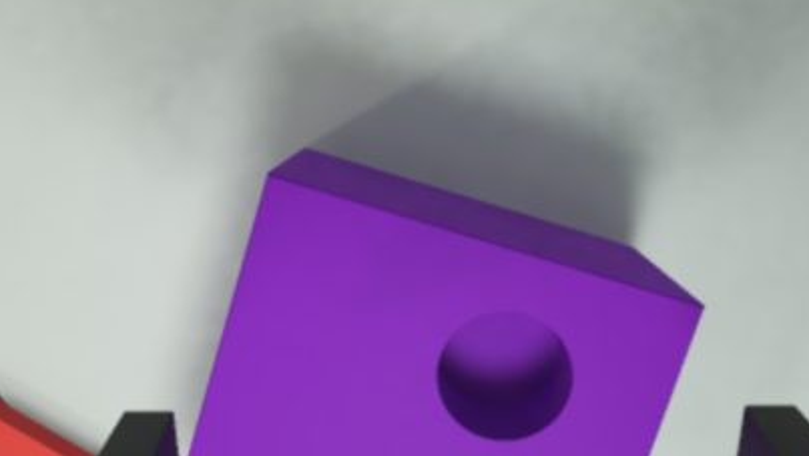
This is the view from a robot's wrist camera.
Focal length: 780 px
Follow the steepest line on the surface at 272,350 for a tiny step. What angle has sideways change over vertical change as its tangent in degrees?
About 90°

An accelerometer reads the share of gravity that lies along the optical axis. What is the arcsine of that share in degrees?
About 78°

